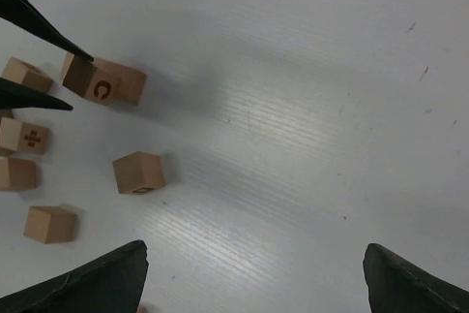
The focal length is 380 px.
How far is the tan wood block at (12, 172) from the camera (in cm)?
38.0
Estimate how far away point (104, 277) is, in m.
0.112
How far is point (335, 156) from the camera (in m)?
0.300
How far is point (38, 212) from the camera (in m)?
0.358
